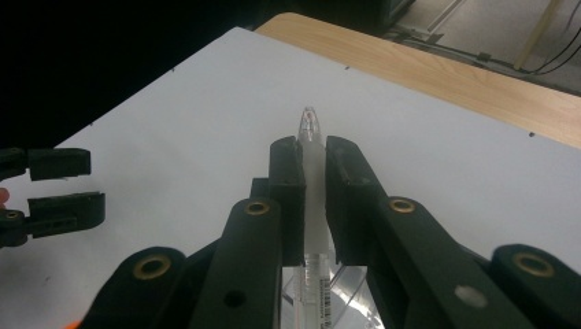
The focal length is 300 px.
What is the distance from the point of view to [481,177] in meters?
0.25

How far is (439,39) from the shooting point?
5.044 feet

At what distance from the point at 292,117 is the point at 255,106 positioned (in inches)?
1.92

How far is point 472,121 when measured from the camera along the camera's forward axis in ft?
0.95

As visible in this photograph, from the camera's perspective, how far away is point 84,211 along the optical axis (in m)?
0.19

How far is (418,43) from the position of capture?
153.1cm

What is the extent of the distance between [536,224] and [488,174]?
0.05 m

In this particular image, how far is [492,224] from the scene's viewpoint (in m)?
0.23

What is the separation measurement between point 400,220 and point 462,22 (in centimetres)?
196.1

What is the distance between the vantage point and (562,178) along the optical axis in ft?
0.80

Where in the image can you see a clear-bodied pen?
(311, 124)

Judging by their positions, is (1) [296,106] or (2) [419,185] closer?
(2) [419,185]

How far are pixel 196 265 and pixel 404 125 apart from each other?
27.6 cm

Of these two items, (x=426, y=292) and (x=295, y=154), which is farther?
(x=295, y=154)

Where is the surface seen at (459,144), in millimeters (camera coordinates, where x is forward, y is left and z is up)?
(275, -157, 18)

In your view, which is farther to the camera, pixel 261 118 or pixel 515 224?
pixel 261 118

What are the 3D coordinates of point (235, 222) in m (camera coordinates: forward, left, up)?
(0.068, 0.013, -0.013)

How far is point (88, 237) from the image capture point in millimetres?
263
